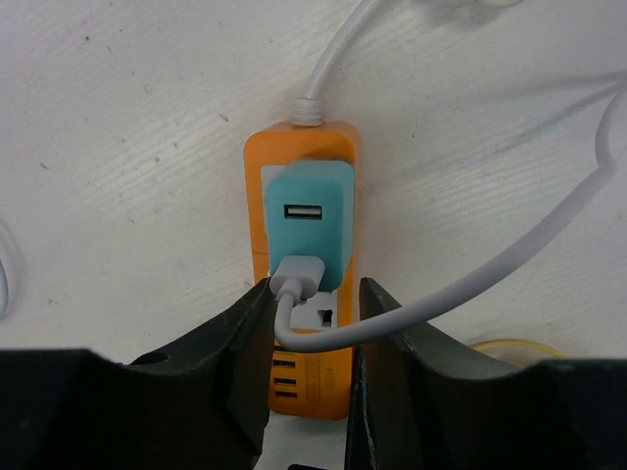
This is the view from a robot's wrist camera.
In terms of distance from the camera, does point (209, 194) exceed point (351, 196)? (Y/N)
Y
Point (104, 149) or point (576, 58): which one is nearer the camera?
point (576, 58)
If I drew a straight line from point (209, 194) to point (165, 248), how long would it be? Answer in cm. A rough figure will do. Number only.
4
